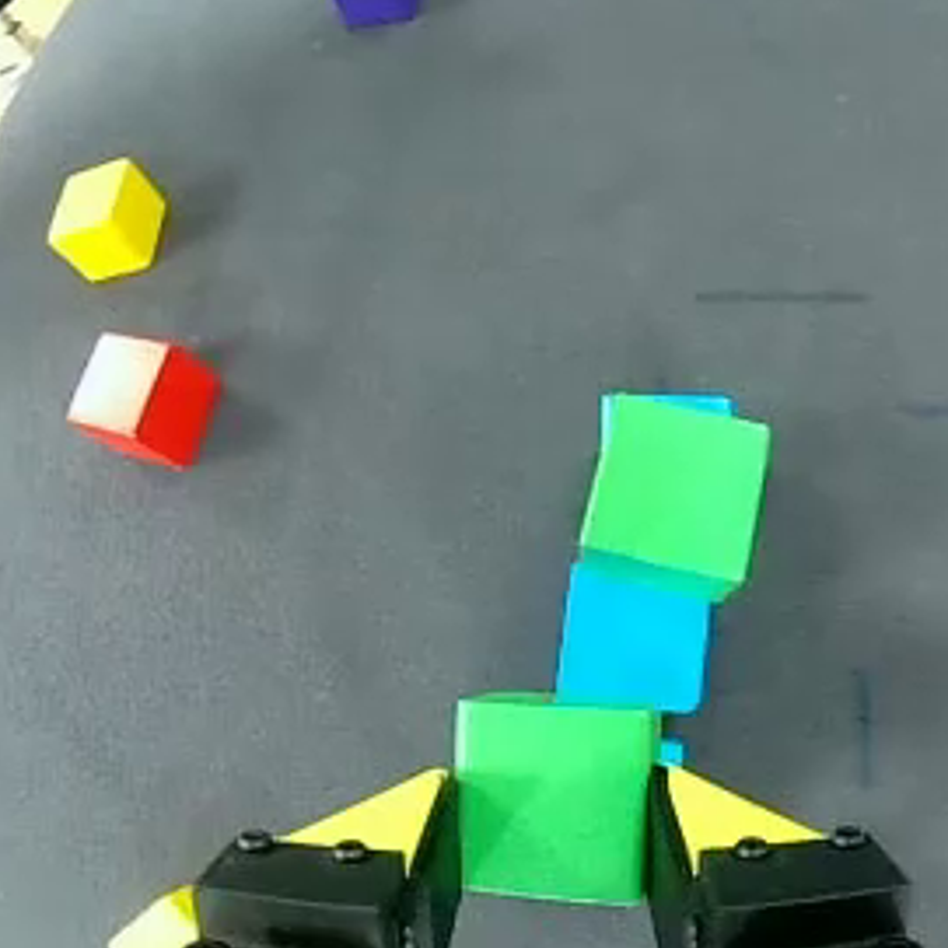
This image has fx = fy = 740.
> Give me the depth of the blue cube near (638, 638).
15.2 cm
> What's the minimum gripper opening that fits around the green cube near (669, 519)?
2.9 cm
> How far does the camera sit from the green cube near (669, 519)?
13.0 cm
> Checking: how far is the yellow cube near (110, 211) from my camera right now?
19.5 cm
